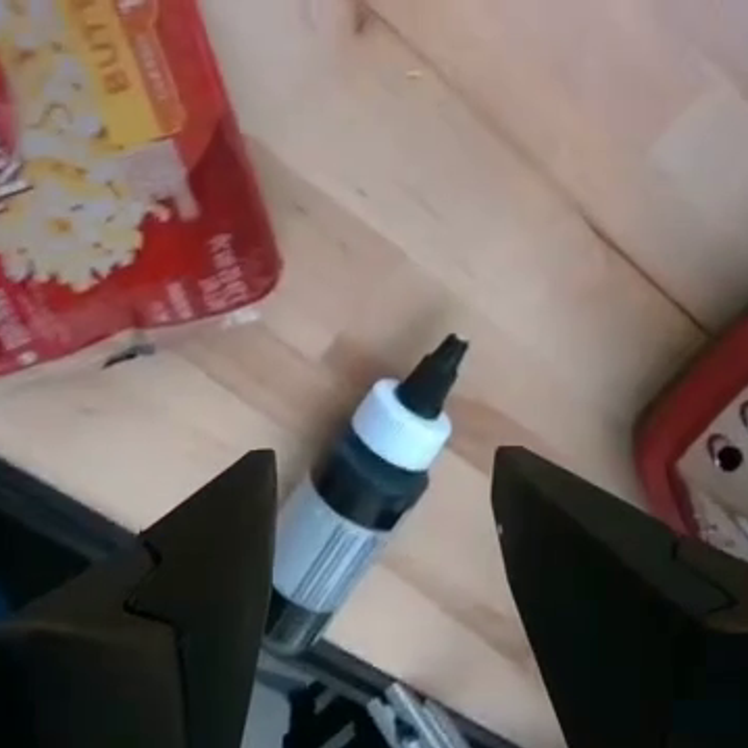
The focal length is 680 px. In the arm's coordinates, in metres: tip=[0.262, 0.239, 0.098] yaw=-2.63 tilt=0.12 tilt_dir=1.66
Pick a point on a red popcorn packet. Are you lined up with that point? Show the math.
Red popcorn packet: at (30, 169)
Where the gripper would land: (390, 276)
Error right in the image ≈ -0.093 m
Error up in the image ≈ 0.034 m
Image right, in the arm's axes = (cos(yaw), sin(yaw)) = (cos(-2.63), sin(-2.63)) = (-0.872, -0.490)
Image up, in the arm's axes = (-sin(yaw), cos(yaw)) = (0.490, -0.872)
Move = error right · image right + error up · image up = -0.093 · (-0.872, -0.490) + 0.034 · (0.490, -0.872) = (0.098, 0.016) m
Goal = tip + move = (0.262, 0.239) + (0.098, 0.016) = (0.360, 0.255) m
Distance to move = √(0.098² + 0.016²) = 0.099 m
Lined up (within 0.02 m)? 0.099 ≥ 0.02, so no
